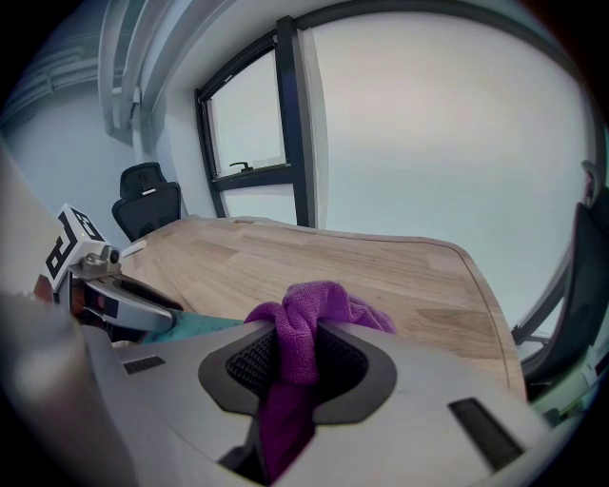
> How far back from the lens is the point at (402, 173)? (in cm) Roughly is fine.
Approx. 50 centimeters
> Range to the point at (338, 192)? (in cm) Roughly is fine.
Approx. 70 centimeters
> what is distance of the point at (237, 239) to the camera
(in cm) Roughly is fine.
Approx. 39 centimeters
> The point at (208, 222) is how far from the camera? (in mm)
Approx. 598 millimeters
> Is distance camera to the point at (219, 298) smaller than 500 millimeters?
Yes
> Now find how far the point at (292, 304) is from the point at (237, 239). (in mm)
Approx. 350 millimeters
